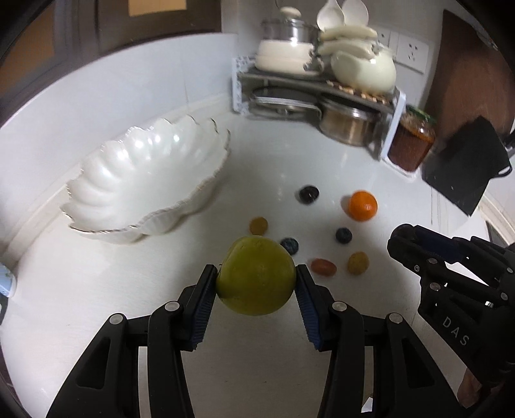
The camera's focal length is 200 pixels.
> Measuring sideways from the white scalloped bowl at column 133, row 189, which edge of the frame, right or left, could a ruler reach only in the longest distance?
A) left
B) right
B
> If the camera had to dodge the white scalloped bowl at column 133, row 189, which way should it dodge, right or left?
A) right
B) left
A
